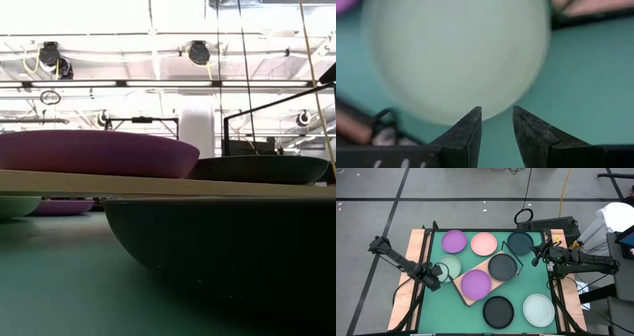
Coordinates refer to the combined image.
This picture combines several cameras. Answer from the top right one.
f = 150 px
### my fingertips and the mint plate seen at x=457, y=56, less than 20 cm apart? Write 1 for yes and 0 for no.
1

